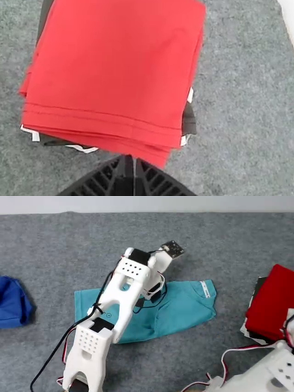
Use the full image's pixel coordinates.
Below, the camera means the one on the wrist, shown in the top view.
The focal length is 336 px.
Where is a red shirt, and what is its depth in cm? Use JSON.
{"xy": [117, 73], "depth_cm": 29.6}
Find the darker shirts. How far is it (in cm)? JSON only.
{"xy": [49, 13], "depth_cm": 29.2}
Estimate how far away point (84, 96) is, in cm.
28.5
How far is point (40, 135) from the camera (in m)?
0.290
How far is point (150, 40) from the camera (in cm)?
31.4
